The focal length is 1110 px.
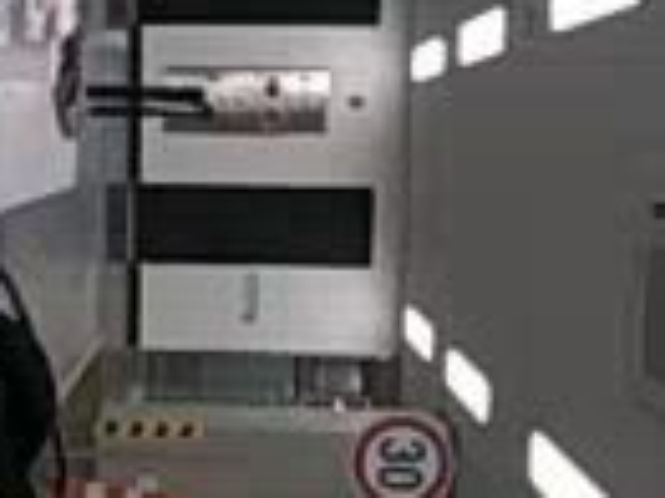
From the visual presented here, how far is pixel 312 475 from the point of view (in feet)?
16.618

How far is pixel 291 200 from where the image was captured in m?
7.989

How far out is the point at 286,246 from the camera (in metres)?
8.006

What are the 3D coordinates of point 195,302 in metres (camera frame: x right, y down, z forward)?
(-1.017, 0.390, 7.975)

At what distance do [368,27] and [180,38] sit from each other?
133.5 centimetres

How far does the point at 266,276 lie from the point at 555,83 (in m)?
3.310

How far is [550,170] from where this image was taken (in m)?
5.231

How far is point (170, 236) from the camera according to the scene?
7935mm

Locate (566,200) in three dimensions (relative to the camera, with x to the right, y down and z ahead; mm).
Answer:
(992, -208, 5039)

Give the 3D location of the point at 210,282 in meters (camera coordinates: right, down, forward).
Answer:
(-0.906, 0.242, 7.979)

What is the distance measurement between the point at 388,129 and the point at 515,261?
8.301ft

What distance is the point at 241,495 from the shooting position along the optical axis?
5.057m

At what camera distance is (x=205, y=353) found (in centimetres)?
801.5

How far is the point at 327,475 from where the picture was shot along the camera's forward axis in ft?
16.630

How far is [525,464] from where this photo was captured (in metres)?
5.483
